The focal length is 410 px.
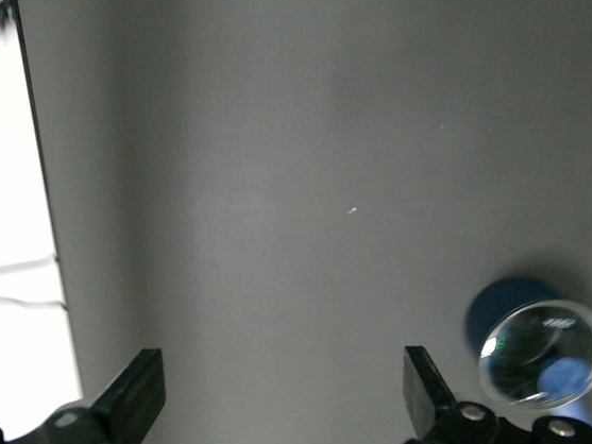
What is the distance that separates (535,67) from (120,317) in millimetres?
681

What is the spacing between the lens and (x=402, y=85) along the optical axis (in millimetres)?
525

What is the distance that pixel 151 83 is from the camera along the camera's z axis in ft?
1.759

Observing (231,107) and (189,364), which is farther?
(189,364)

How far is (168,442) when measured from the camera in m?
0.704

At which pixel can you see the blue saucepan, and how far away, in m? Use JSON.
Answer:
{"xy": [539, 349], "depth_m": 0.571}

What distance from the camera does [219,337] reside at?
0.641m

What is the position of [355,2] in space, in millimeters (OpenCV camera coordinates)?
(73, -270, 499)

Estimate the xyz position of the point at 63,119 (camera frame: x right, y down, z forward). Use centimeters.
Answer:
(-31.0, -13.7, 55.4)

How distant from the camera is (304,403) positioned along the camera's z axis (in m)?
0.671

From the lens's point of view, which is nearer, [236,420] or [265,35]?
[265,35]

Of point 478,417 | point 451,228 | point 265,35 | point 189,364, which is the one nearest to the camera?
point 478,417

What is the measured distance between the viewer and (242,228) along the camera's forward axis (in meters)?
0.589

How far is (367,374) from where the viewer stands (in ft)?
2.138

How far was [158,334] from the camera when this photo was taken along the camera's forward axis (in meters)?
0.643

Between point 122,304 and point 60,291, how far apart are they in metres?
0.095

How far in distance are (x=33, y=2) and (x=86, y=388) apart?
1.855ft

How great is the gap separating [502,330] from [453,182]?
8.44 inches
